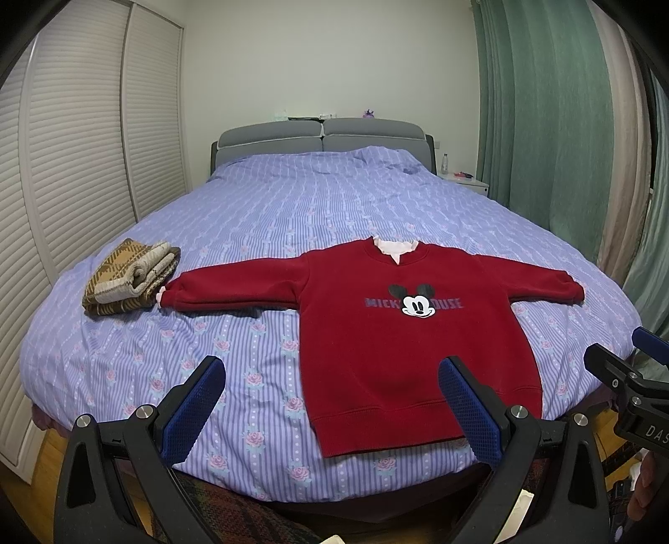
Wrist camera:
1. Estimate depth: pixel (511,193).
Around 1.631 m.
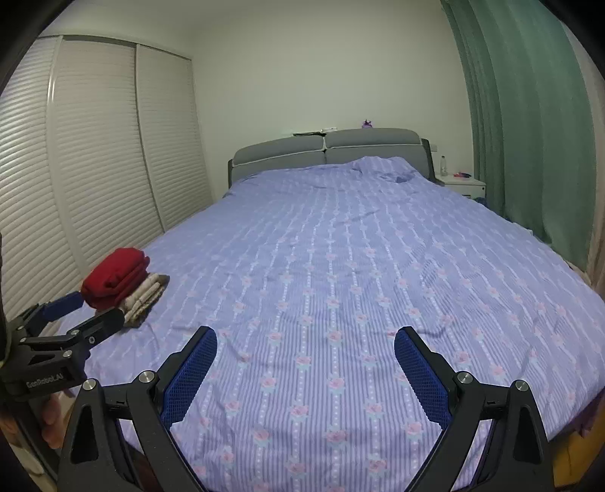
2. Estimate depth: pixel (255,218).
Around 1.007 m.
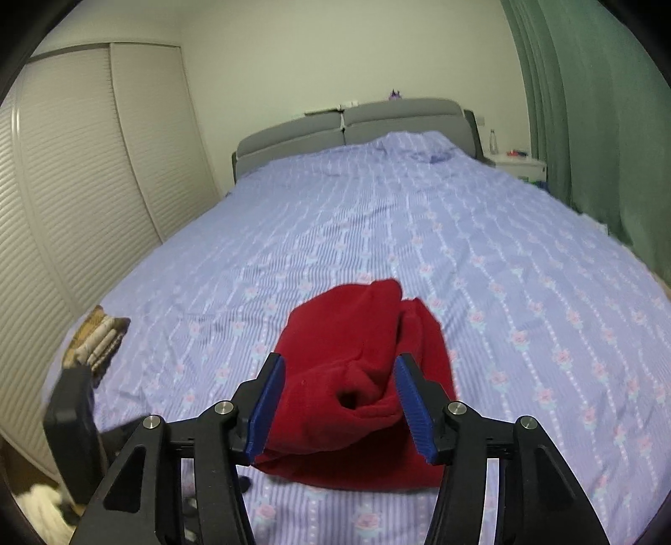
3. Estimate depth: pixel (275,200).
Around 1.021 m.
